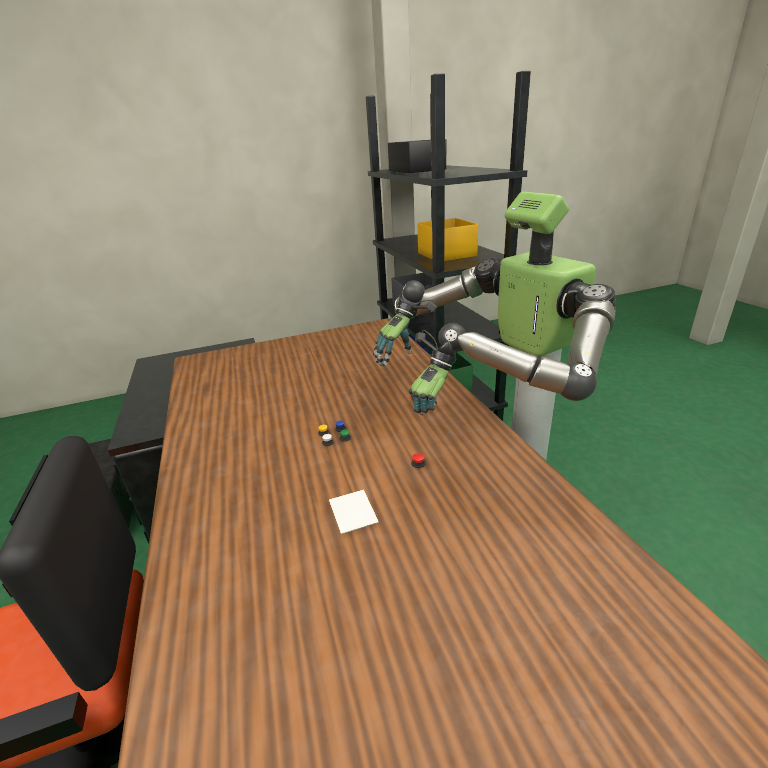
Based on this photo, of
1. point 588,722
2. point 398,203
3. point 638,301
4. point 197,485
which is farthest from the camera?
point 638,301

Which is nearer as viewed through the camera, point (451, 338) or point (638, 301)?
point (451, 338)

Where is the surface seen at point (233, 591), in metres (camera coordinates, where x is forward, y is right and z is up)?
(1.007, -0.338, -0.466)

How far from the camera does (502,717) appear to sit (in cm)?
75.9

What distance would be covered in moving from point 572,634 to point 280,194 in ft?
11.261

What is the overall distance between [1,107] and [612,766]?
405.4 centimetres

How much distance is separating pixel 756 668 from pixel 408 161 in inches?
101.17

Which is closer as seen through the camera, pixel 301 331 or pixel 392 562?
pixel 392 562

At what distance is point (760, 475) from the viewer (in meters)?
2.420

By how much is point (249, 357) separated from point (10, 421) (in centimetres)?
260.1

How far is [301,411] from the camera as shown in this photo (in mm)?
1664

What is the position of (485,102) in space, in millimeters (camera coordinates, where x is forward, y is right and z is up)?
(3664, 829, 2300)

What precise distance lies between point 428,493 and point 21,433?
3417 millimetres

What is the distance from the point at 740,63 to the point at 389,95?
12.307ft

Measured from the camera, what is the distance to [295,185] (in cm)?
345.8

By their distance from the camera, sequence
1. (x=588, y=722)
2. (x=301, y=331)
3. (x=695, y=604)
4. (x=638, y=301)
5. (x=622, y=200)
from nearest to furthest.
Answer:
(x=588, y=722), (x=695, y=604), (x=301, y=331), (x=622, y=200), (x=638, y=301)

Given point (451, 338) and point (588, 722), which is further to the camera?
point (451, 338)

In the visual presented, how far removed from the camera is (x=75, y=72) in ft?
9.072

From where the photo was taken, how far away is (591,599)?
93.7cm

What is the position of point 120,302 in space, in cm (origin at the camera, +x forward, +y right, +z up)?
(340.5, -200.1, 61.9)

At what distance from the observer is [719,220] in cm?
468.7

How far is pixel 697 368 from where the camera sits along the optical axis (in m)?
3.485

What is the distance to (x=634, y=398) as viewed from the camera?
3.165 m
